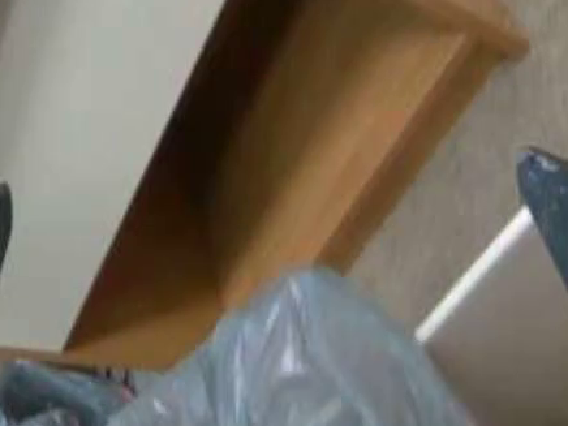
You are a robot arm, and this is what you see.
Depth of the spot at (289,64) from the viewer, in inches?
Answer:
28.1 in
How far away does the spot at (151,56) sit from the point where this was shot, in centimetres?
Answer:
43.3 cm
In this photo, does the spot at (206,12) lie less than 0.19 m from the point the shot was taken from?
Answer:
nope
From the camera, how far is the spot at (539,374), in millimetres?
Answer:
334 mm
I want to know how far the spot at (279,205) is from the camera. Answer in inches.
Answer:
27.7 in
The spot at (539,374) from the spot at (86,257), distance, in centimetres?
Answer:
35.4 cm
